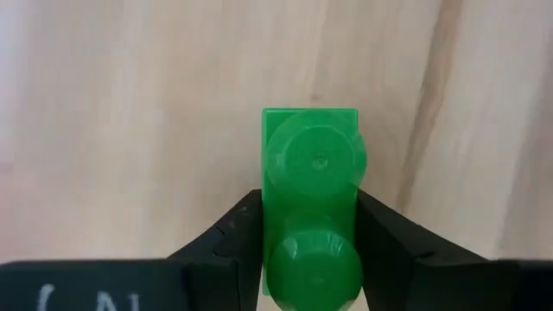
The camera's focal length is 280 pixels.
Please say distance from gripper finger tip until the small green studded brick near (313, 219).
Looks like 1.0in.
